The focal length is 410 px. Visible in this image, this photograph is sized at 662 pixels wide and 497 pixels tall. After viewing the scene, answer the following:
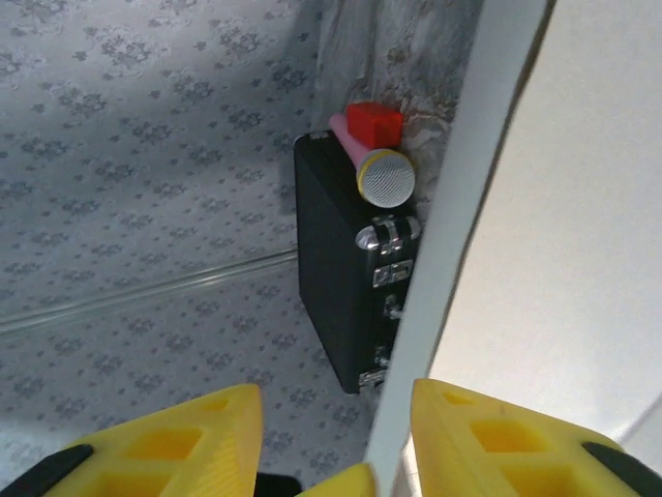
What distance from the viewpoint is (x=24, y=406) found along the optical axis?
2.289 ft

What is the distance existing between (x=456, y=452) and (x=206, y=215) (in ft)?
2.346

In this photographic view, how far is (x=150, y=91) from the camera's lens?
1.649 feet

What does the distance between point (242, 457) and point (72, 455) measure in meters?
0.029

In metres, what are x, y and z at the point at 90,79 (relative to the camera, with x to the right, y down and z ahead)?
(-0.281, -0.197, 0.464)

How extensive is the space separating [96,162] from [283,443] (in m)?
0.542

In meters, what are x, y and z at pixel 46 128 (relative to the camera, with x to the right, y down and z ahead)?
(-0.353, -0.148, 0.493)

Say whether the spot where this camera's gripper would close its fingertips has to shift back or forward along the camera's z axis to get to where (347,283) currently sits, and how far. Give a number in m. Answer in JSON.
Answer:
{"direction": "forward", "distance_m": 0.329}

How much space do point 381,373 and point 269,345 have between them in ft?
1.115

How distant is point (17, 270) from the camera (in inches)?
26.28

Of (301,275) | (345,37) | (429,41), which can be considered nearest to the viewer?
(429,41)

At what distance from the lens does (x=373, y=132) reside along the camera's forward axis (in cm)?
36.8

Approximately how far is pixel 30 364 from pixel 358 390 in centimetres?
62.2

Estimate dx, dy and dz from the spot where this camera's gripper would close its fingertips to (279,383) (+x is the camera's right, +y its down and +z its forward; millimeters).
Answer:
(-101, 219, 670)

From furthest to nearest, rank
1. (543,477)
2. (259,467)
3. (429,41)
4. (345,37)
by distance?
1. (259,467)
2. (345,37)
3. (429,41)
4. (543,477)

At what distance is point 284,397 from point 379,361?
12.54 inches

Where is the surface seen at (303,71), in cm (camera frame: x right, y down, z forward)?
(-4.0, -24.4, 55.6)

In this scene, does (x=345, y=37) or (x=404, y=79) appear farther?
(x=345, y=37)

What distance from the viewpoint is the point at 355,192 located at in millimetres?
393

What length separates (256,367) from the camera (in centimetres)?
77.7

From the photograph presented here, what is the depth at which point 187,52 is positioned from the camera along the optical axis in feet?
1.573

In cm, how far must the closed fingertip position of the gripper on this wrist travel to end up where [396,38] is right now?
33.9

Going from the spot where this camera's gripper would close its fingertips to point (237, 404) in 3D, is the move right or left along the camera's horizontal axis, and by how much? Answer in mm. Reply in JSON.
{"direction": "left", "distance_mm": 20}

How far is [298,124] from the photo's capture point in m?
0.630

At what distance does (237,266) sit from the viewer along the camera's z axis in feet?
2.872

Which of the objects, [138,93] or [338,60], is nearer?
[338,60]

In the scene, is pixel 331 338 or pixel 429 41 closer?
pixel 429 41
